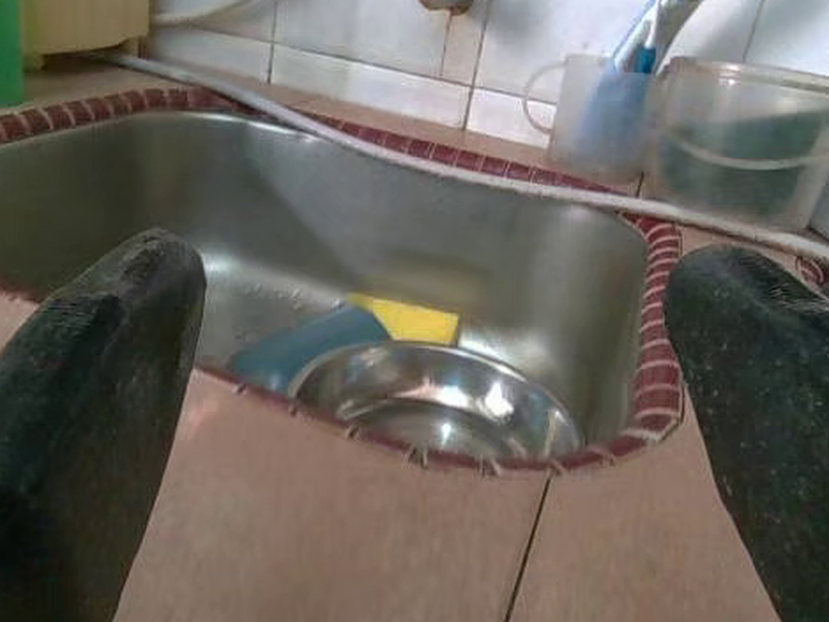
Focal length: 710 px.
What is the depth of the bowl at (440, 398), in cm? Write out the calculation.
Real size ≈ 14.0 cm
Endpoints: (298, 377), (572, 419)
Size in the image = √((572 − 298)² + (419 − 377)²) = 277 px
Depth = focal length × real size / size in the image = 710 × 14.0 / 277 = 35.9 cm
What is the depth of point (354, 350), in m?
0.394
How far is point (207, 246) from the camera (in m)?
0.576
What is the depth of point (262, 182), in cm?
55.9
